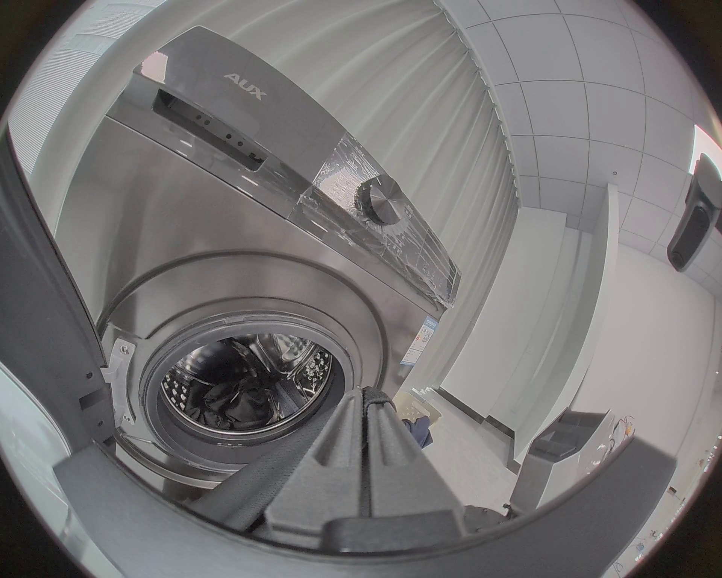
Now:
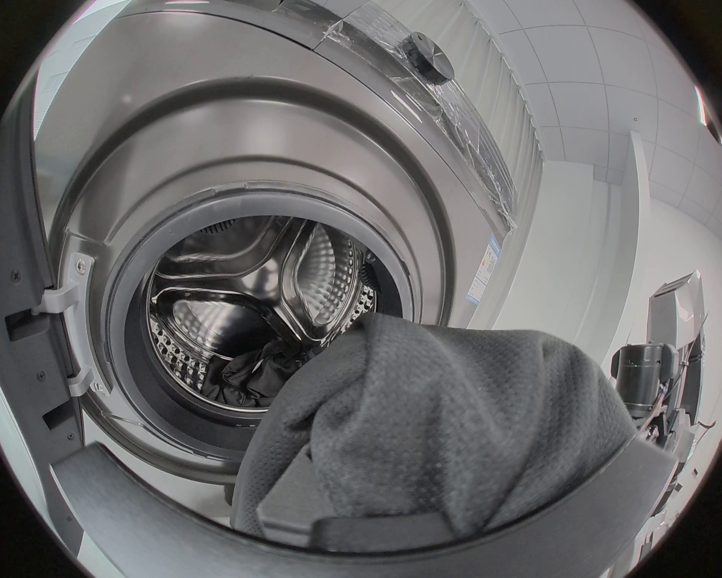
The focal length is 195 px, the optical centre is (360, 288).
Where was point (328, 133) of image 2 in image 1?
[297, 278]
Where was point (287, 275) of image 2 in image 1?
hidden
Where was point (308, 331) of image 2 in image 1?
[277, 365]
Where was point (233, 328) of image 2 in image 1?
[212, 358]
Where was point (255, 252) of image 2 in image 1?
hidden
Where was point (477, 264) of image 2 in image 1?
[411, 340]
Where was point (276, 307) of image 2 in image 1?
[252, 345]
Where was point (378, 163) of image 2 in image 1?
[331, 291]
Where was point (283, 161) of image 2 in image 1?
[267, 298]
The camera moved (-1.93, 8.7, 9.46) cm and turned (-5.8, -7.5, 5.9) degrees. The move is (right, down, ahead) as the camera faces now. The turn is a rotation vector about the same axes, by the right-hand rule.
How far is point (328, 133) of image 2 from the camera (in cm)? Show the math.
Same point in image 1: (297, 278)
Lens distortion: too large to triangulate
Depth ≈ 12.0 cm
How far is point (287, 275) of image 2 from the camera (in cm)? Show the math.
Same point in image 1: hidden, so can't triangulate
Depth ≈ 41.7 cm
